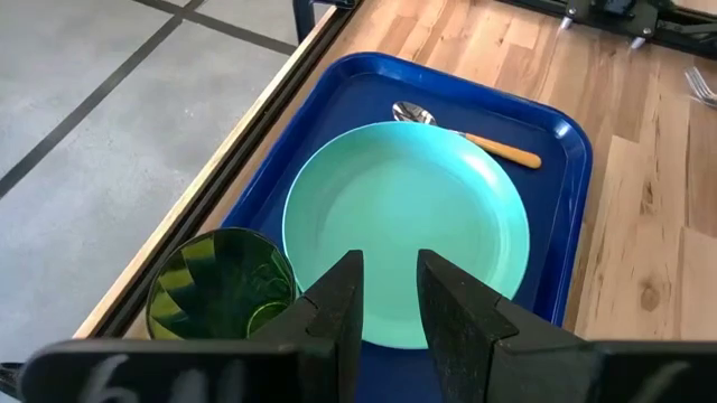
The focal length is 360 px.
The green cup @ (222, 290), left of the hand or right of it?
Left

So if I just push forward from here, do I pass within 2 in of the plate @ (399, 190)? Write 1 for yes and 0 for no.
0

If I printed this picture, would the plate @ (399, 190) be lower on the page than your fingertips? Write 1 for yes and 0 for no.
0

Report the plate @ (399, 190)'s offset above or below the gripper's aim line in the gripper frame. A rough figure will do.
3 in down

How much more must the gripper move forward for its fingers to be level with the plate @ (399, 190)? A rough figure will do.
~12 in

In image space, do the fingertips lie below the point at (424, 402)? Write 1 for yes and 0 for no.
0

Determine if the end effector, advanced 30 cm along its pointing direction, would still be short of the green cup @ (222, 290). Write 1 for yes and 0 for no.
0

